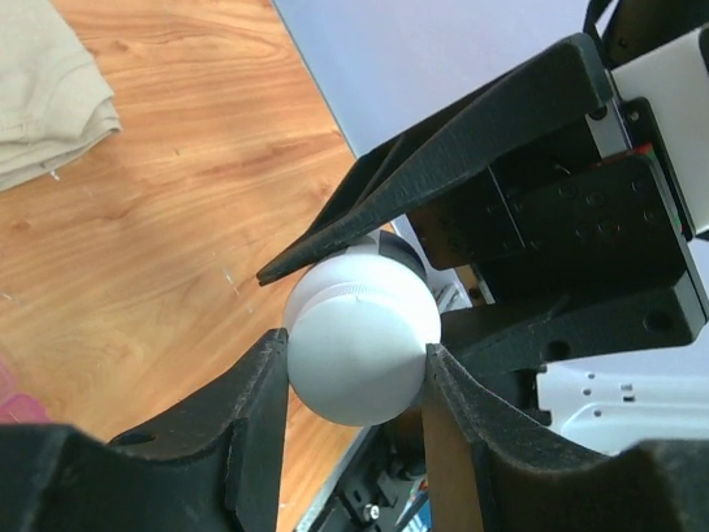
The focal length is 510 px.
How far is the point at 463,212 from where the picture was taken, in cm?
About 20.0 cm.
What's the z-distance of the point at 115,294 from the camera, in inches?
About 12.3 in.
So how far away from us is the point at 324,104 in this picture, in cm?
About 62.5 cm.
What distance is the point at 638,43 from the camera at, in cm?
About 20.1 cm.
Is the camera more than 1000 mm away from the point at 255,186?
No.
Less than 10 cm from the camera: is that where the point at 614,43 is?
No.
